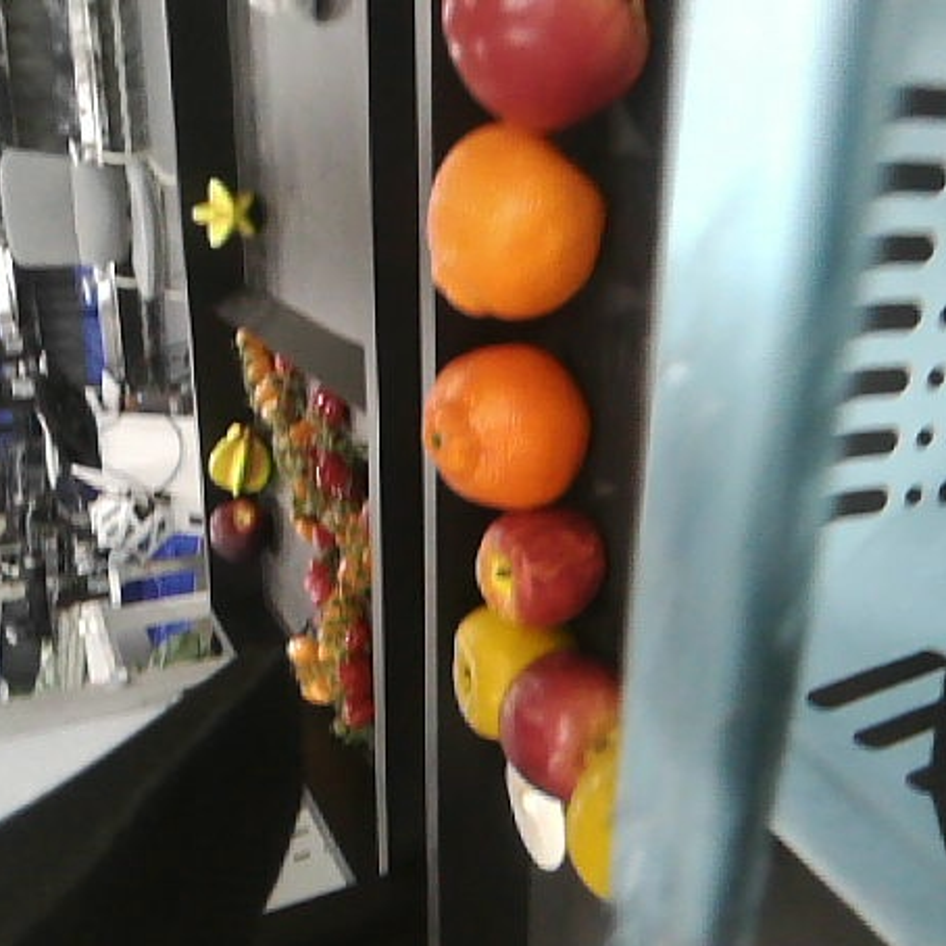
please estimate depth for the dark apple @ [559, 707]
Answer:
53.6 cm
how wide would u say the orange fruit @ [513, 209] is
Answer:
8.7 cm
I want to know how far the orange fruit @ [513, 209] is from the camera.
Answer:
49.8 cm
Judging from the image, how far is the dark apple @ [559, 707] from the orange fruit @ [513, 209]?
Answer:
25.5 cm
